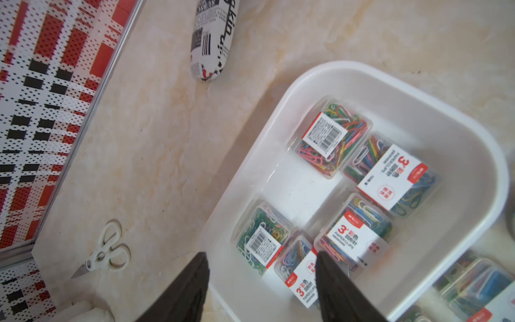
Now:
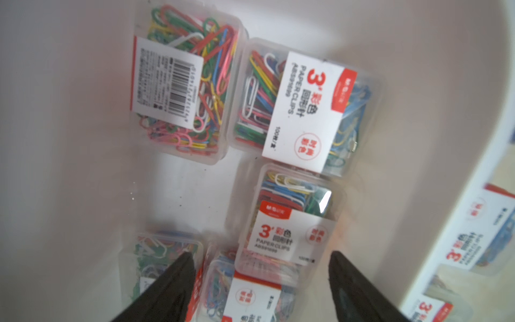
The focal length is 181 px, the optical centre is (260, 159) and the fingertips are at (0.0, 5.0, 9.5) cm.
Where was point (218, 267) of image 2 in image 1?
[301, 241]
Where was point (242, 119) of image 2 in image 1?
[351, 163]
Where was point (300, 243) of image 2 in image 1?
[361, 247]
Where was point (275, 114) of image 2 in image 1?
[373, 169]
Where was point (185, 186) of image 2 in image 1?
[298, 185]
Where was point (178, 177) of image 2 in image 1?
[297, 178]
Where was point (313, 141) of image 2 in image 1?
[390, 191]
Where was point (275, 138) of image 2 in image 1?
[369, 180]
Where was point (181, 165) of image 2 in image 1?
[302, 172]
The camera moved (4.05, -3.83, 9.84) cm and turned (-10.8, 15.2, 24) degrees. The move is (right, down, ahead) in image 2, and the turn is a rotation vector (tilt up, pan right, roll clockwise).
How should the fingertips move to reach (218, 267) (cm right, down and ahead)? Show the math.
In image 1: (301, 241)
Lens distortion: small
With the camera's turn undone = (301, 241) rotated by (10.8, -15.2, -24) degrees = (273, 189)
Disparity in y = 189 - 267 = -78 px
Pixels from centre = 189 - 159 = 30 px
Depth = (focal length * move down - pixels from centre * move ahead) / disparity = (181 * (-3.83) - 30 * 9.84) / (-78) = (-693.23 - 295.2) / (-78) = -988.43 / (-78) = 12.7 cm
Right of the camera ≈ -3.0 cm
Down from the camera ≈ 7.1 cm
From the fingertips = (right, down, depth) - fingertips = (-3.0, 7.1, 12.7) - (0.0, 5.0, 9.5) = (-3.0, 2.1, 3.2) cm
Is that point where the fingertips would close? no
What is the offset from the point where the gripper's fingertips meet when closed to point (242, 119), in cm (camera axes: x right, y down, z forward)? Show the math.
In image 1: (351, 163)
Lens distortion: small
With the camera's turn undone = (351, 163) rotated by (10.8, -15.2, -24) degrees = (287, 105)
Disparity in x = 287 - 242 = 45 px
Pixels from centre = 287 - 260 = 27 px
Depth = (focal length * move right - pixels from centre * move ahead) / disparity = (181 * 4.05 - 27 * 9.84) / 45 = (733.05 - 265.68) / 45 = 467.37 / 45 = 10.4 cm
Right of the camera ≈ -1.0 cm
Down from the camera ≈ -2.1 cm
From the fingertips = (right, down, depth) - fingertips = (-1.0, -2.1, 10.4) - (0.0, 5.0, 9.5) = (-1.0, -7.1, 0.9) cm
Is that point where the fingertips would close? no
